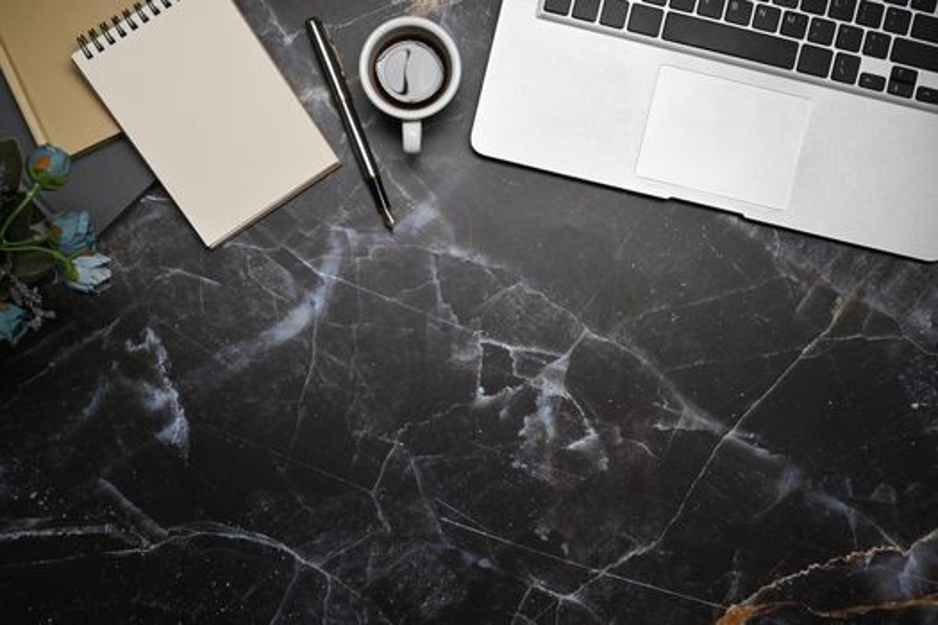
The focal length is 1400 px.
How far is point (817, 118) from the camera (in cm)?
92.7
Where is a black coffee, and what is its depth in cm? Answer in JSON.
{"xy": [411, 72], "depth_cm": 92.0}
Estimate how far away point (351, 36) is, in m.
0.943
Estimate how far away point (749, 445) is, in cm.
96.6
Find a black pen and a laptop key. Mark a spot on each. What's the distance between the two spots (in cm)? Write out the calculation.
Black pen: pixel (349, 116), depth ~ 93.3 cm
Laptop key: pixel (731, 40), depth ~ 91.7 cm
Difference in the image plane ~ 25.7 cm
Depth difference = 93.3 - 91.7 = 1.6 cm
Straight-line distance = sqrt(difference in the image plane**2 + depth difference**2) = sqrt(25.7**2 + 1.6**2) = 25.7 cm
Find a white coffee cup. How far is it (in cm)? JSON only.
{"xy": [410, 74], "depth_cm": 92.0}
